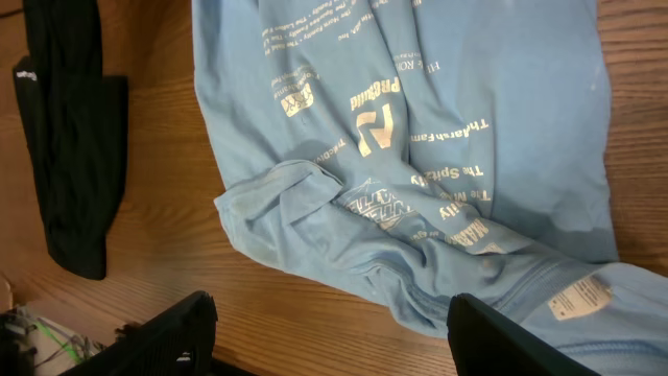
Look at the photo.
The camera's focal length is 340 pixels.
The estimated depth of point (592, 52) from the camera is 222 mm.
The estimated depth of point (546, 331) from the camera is 228 mm.
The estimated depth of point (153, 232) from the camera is 485 mm.
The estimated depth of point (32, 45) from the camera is 550 mm.
